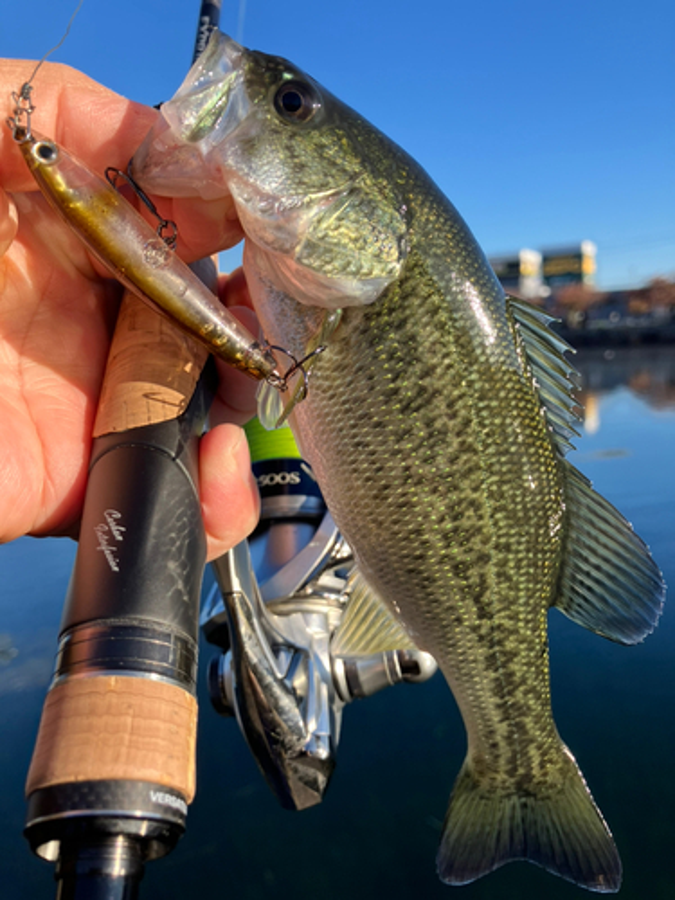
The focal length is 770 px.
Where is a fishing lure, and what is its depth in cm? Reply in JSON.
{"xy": [135, 249], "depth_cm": 14.8}
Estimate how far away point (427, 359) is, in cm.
17.4
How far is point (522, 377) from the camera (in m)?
0.184
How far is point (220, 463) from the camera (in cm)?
17.3
